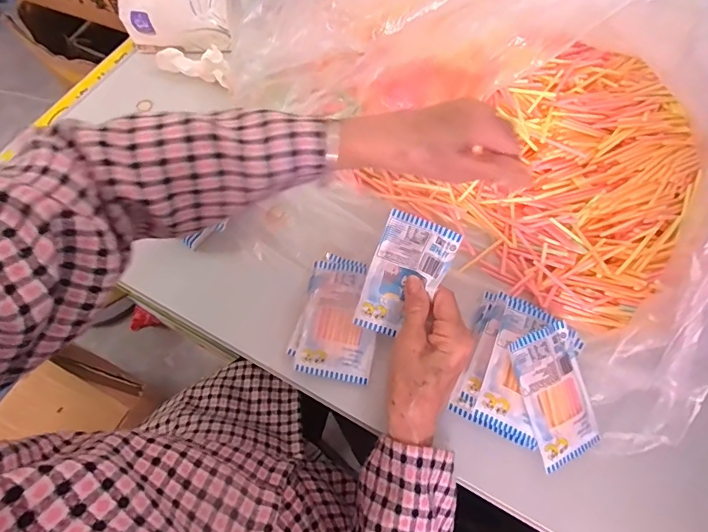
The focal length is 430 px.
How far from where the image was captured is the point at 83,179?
0.263 meters

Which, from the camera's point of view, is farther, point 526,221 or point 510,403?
point 526,221

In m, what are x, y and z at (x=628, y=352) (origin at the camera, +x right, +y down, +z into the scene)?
(0.229, 0.072, 0.357)

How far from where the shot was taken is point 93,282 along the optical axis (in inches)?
10.33

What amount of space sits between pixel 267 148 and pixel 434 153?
0.114 m

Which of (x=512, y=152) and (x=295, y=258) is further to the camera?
(x=295, y=258)

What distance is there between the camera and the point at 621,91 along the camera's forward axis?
0.438 meters

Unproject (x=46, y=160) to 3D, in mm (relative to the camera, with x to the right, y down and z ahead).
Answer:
(-186, -64, 259)

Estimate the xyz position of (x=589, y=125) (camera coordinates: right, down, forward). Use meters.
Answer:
(0.242, -0.144, 0.438)

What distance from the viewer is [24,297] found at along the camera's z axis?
0.220 meters

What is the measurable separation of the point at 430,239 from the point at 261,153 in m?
0.150

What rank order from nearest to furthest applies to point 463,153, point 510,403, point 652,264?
1. point 463,153
2. point 510,403
3. point 652,264

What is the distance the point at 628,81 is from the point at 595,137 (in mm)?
68

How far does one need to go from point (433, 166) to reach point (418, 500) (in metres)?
0.236

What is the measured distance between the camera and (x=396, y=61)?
1.404ft

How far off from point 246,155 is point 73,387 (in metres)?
0.391

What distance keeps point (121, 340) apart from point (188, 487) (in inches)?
35.07

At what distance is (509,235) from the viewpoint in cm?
42.5

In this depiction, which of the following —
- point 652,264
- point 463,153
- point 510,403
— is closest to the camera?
point 463,153

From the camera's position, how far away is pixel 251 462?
1.195ft

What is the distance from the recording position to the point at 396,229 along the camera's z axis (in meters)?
0.364

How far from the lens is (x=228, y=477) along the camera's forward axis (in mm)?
293

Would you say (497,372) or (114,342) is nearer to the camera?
(497,372)
